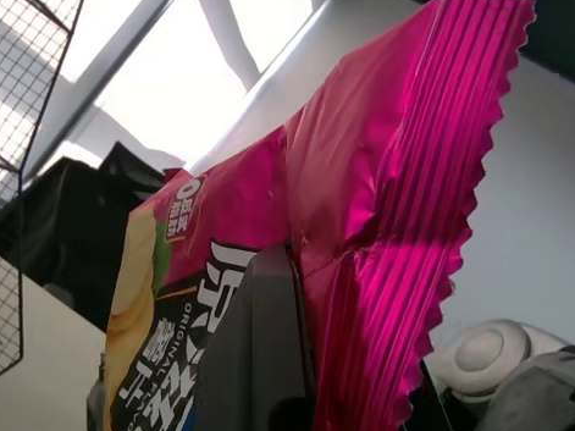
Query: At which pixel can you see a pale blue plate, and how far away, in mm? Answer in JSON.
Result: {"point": null, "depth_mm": null}
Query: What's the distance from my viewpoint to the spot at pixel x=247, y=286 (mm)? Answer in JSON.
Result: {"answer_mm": 82}
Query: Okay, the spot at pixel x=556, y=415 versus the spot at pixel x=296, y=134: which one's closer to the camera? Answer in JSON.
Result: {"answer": "spot at pixel x=296, y=134"}
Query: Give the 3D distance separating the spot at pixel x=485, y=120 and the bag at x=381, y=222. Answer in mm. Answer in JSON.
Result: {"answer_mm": 21}
